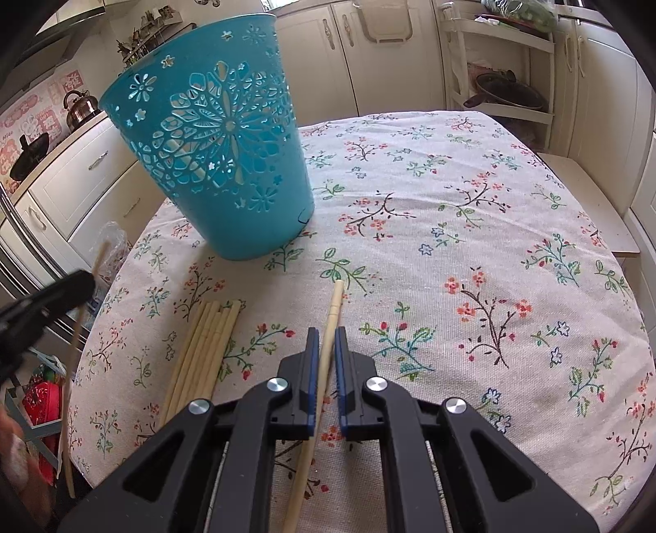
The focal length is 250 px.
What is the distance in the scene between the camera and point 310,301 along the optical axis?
15.0 cm

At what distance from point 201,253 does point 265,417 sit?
184 mm

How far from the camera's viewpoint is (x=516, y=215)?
14.9 centimetres

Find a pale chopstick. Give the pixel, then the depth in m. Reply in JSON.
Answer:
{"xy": [334, 304], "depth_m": 0.145}

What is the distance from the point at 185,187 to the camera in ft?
0.414

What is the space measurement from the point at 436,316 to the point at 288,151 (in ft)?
0.439

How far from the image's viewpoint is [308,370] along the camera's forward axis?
91 millimetres

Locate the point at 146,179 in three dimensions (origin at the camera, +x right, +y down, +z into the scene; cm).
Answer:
(-100.1, -52.4, 104.1)

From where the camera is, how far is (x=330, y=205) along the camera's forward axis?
20.4 cm

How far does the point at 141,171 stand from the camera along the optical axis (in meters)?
0.997

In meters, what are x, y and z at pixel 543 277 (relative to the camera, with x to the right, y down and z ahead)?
(0.133, 0.001, 0.114)

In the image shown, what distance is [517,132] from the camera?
0.594m

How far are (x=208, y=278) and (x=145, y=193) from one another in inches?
52.26

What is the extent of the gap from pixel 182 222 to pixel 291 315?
0.203 m

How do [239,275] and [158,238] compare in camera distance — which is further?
[158,238]

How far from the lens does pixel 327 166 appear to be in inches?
9.73

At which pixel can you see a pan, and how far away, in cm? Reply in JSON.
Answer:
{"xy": [509, 94], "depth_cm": 51.2}

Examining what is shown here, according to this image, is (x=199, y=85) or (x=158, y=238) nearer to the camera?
(x=199, y=85)

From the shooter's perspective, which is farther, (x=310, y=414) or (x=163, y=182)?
(x=163, y=182)

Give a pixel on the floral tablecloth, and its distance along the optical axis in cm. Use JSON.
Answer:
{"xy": [492, 230], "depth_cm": 14.8}

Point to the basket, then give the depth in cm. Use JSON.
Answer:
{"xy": [222, 164], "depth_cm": 12.2}
